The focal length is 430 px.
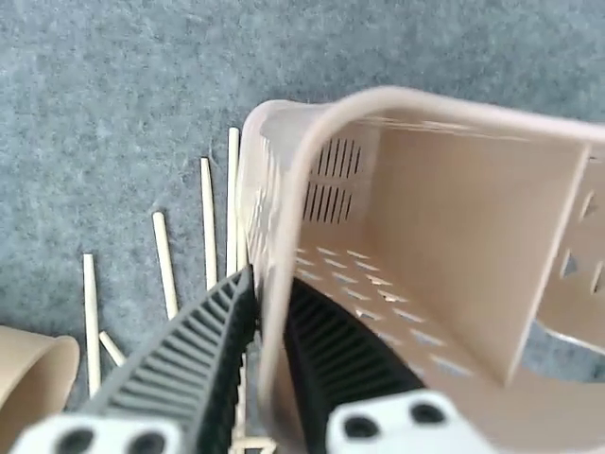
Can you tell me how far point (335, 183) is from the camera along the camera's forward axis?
10.71 inches

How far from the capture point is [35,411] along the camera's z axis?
0.24 meters

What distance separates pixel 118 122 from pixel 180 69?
0.154 ft

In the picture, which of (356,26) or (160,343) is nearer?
(160,343)

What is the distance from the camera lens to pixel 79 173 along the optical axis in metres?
0.25

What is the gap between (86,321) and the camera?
0.26 metres

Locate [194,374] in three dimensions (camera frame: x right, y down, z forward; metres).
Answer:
(-0.021, 0.031, 0.091)

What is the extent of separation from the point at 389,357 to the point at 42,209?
0.746ft

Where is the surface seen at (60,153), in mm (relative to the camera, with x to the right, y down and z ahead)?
(-133, -41, 245)

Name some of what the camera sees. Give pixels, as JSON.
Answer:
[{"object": "basket", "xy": [454, 208]}]

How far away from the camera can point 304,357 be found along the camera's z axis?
96 millimetres

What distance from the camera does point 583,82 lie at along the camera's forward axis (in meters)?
0.28

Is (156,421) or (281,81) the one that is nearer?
(156,421)

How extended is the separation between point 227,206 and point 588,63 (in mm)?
250

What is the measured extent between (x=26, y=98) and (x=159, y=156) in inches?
3.16

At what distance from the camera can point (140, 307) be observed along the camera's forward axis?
25.9cm

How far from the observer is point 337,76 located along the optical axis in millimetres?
258

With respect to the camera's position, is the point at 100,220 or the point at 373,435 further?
the point at 100,220
